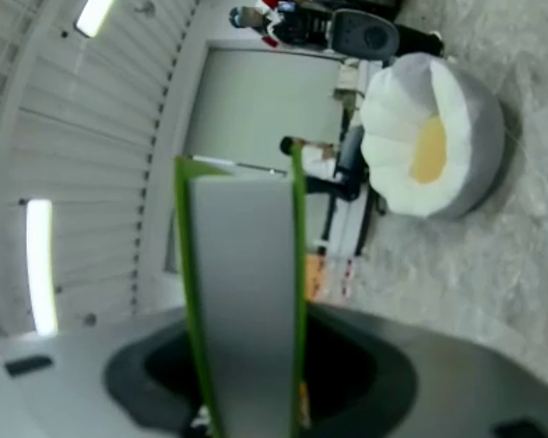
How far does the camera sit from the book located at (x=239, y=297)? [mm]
About 74 mm
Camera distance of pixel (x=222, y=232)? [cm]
About 7.0 cm
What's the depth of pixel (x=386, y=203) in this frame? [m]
About 1.815 m
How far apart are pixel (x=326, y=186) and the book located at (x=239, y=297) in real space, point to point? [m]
About 1.794 m
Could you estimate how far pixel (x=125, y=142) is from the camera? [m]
About 1.818 m
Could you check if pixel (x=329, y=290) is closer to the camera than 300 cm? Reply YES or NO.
YES
